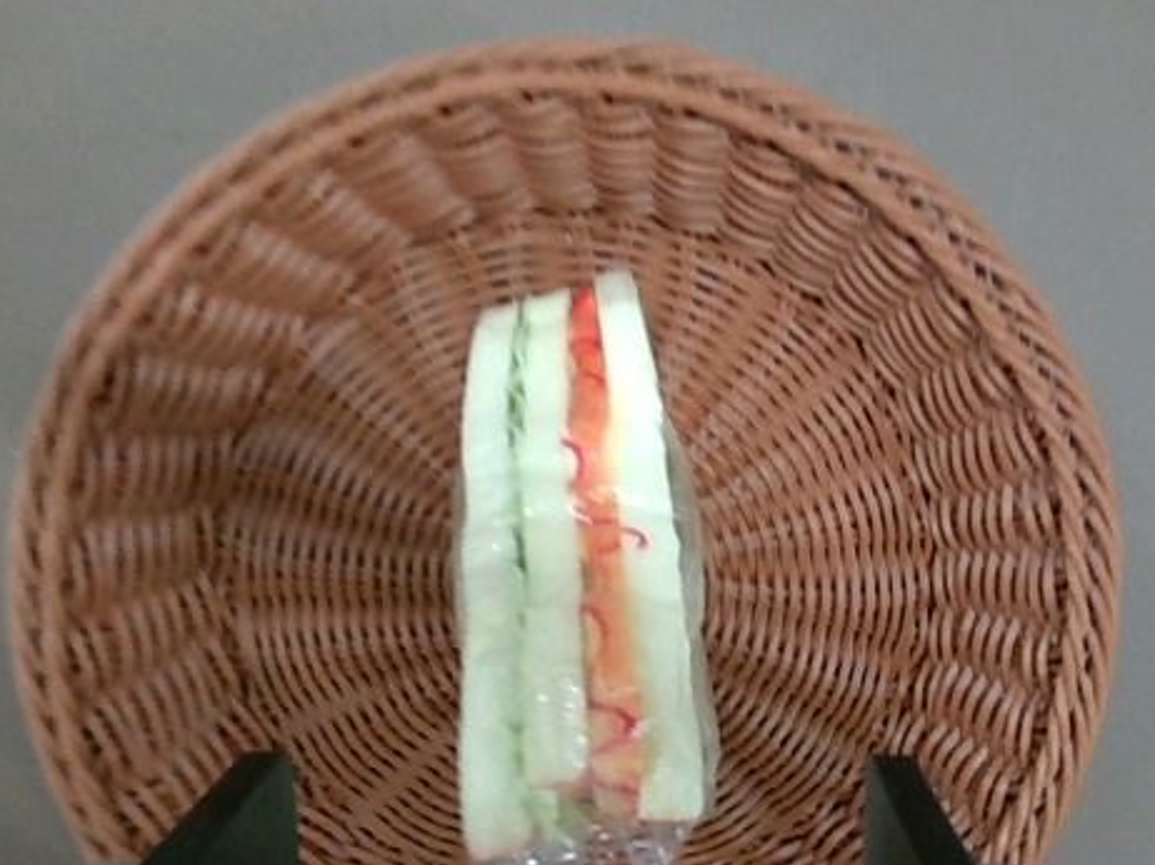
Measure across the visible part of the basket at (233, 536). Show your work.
True span ≈ 28.9 cm
Opposite edges: (11, 542), (1118, 542)
Apparent span = 1118 − 11 = 1107 px
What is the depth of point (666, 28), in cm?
29.5
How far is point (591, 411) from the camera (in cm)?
22.4
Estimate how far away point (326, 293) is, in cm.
28.1
